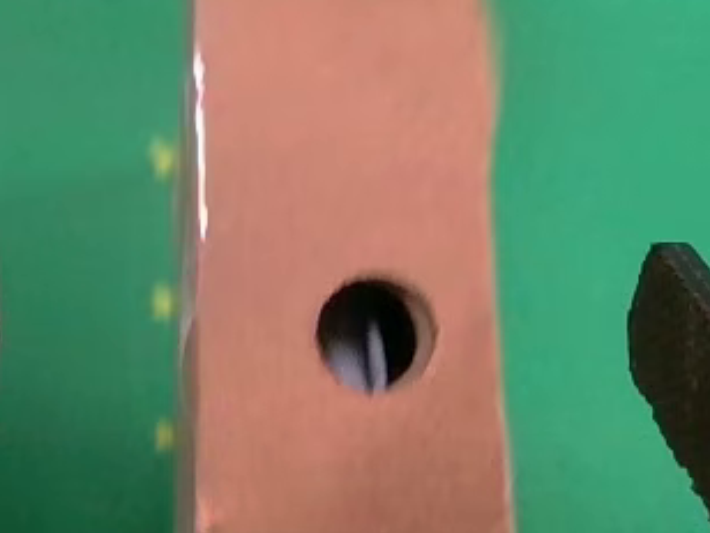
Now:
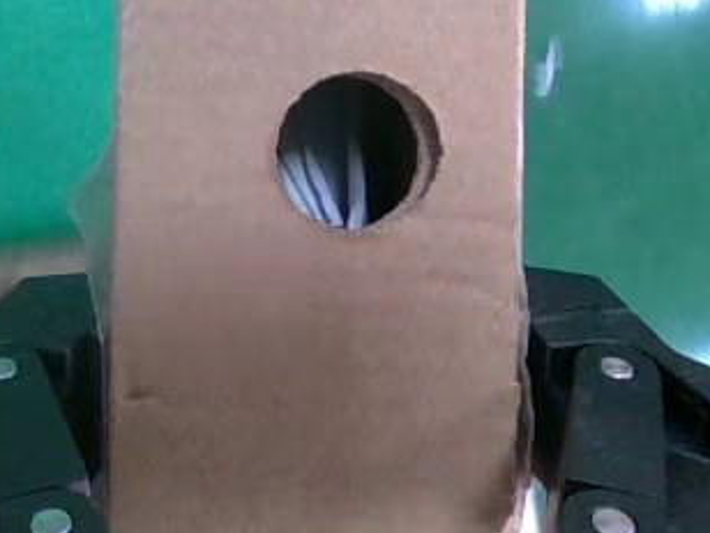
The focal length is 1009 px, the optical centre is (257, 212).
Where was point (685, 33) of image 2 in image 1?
out of view
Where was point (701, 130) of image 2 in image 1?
out of view
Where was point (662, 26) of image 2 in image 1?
out of view
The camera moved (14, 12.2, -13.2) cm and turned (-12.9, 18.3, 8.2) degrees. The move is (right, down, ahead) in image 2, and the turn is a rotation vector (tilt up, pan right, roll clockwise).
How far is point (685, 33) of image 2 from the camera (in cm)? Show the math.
Same point in image 1: out of view, so can't triangulate
Estimated depth ≈ 64.9 cm
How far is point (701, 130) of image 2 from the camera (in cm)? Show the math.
Same point in image 1: out of view, so can't triangulate
Estimated depth ≈ 65.0 cm
